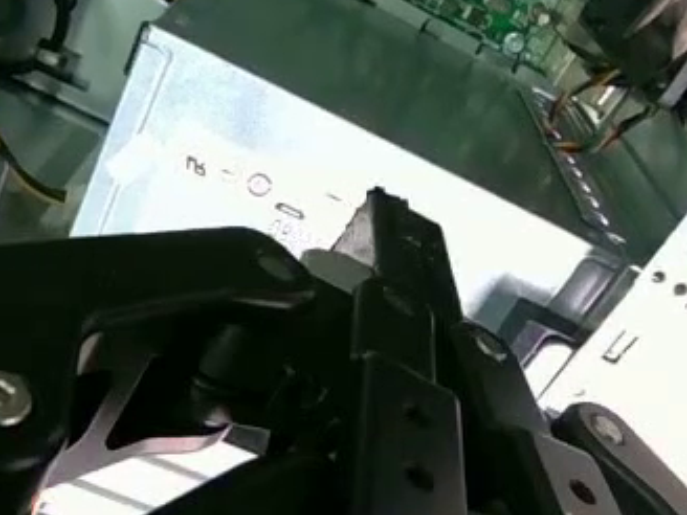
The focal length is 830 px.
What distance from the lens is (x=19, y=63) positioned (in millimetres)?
361

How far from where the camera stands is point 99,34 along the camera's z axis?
356mm

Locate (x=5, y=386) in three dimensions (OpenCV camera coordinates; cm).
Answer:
(-3.2, 1.2, 7.7)

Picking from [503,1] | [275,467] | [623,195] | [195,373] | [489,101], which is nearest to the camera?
[275,467]

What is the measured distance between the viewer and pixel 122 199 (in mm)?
224

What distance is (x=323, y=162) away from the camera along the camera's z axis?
217mm

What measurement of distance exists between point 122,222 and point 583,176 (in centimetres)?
14.8

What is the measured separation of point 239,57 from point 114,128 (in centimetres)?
3.7

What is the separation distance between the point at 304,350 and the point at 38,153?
244 millimetres

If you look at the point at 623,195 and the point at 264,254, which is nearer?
the point at 264,254

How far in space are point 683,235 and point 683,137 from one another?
2.45 inches

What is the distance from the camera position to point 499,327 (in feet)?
0.780

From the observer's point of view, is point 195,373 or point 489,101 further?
point 489,101

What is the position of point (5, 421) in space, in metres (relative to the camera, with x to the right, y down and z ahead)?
(-0.030, 0.015, 0.073)

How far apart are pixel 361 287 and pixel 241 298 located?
0.021 meters

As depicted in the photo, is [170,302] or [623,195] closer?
[170,302]

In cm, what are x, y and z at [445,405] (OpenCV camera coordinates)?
(1.2, 1.8, 10.0)

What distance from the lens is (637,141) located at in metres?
0.285

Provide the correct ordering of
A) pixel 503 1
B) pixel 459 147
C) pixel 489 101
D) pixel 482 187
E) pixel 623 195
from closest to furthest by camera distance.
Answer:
pixel 482 187 → pixel 459 147 → pixel 623 195 → pixel 489 101 → pixel 503 1

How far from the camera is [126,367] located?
10.1 cm

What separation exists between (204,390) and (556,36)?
0.889 feet

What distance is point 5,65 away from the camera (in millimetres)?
362

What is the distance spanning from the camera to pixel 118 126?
0.701ft
